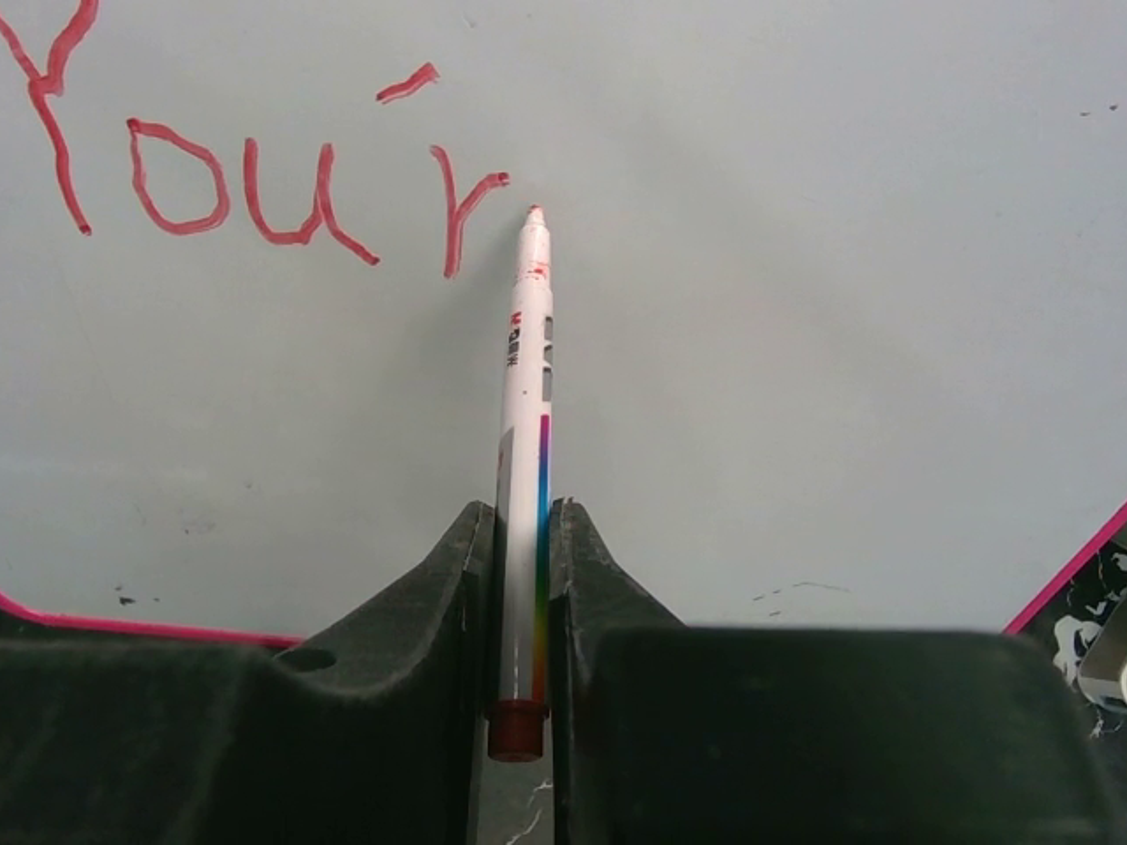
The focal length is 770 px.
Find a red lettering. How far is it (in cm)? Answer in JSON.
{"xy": [139, 127], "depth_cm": 17.8}
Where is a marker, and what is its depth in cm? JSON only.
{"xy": [522, 497], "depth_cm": 13.6}
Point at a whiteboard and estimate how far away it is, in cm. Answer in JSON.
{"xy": [927, 219], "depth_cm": 20.0}
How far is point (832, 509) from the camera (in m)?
0.270
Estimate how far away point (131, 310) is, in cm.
21.0
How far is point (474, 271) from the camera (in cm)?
20.5
